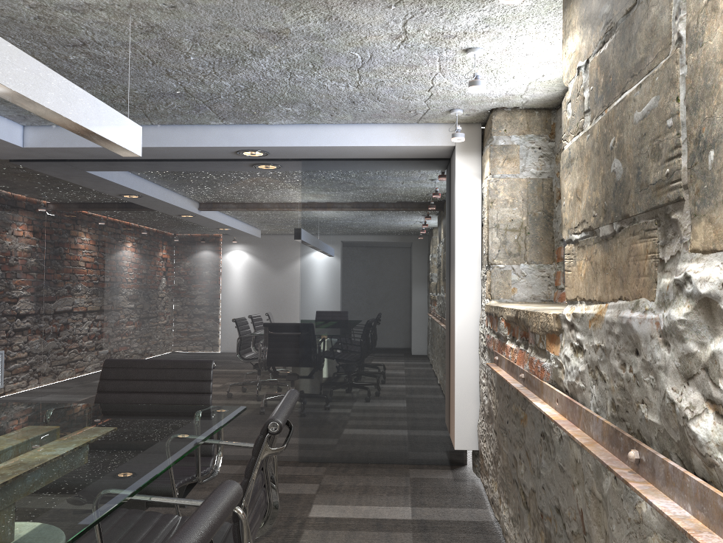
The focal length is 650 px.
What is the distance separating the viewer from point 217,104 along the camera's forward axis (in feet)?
11.8

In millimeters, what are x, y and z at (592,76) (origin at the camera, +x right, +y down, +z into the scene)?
(590, -499, 1663)

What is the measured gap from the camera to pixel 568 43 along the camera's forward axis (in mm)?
1898

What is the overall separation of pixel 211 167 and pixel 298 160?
0.60 m

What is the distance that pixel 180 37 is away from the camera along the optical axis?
264cm

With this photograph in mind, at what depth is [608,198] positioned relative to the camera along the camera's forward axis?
151 cm

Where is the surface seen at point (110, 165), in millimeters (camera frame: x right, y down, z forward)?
(-1717, -725, 4488)

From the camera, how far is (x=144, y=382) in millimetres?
2737

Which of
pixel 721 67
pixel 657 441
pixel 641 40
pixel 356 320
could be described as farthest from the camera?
pixel 356 320

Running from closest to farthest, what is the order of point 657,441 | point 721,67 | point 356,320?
point 721,67, point 657,441, point 356,320

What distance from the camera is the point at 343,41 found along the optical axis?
2.67m

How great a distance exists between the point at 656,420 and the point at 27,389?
435 centimetres

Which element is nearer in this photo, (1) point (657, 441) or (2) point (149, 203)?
(1) point (657, 441)

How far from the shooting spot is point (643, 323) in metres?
1.27

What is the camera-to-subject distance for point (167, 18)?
2453 mm

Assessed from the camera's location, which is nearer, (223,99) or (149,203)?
(223,99)

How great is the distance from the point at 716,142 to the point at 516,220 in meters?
2.59

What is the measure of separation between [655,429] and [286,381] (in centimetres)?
336

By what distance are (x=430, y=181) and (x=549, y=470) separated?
256cm

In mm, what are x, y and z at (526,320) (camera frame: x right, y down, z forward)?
(605, 179, 2389)

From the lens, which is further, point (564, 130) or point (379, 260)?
point (379, 260)

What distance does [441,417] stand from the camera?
14.0 ft

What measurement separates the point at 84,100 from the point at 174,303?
101 inches
